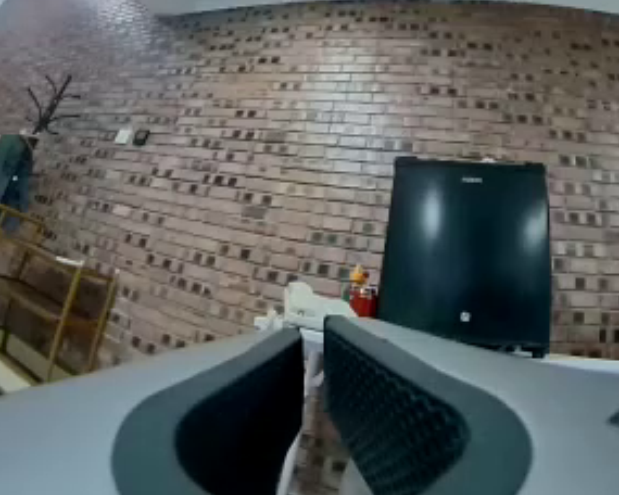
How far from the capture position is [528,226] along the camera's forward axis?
73.3cm

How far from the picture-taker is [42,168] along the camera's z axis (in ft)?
5.809

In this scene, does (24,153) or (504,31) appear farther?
(24,153)

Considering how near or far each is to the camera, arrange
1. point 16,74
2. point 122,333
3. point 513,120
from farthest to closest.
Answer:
point 16,74 → point 122,333 → point 513,120

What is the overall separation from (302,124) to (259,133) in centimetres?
21.1

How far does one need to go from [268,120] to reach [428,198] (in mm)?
939

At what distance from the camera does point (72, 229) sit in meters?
1.577

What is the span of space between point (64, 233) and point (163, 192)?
2.258 feet

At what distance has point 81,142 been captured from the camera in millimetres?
1734

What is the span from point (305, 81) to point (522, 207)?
1.160 meters

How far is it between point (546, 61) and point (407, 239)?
1259mm

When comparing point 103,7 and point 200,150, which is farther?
point 103,7

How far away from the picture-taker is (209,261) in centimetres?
135.8

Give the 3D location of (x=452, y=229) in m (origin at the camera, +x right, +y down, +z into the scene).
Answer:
(0.355, -0.037, 0.785)

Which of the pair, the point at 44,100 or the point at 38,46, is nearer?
the point at 44,100

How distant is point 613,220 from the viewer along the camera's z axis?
100.9 cm

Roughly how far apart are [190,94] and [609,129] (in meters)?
2.085

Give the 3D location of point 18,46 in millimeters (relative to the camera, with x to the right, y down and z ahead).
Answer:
(-3306, -2027, 2482)

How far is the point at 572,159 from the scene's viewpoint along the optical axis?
1089mm

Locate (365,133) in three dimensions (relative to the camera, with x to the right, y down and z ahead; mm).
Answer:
(244, -480, 1326)

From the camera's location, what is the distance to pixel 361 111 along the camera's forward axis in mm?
1354

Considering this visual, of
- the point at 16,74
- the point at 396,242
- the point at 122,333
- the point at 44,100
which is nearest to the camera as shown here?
the point at 396,242

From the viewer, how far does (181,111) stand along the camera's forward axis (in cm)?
159.5
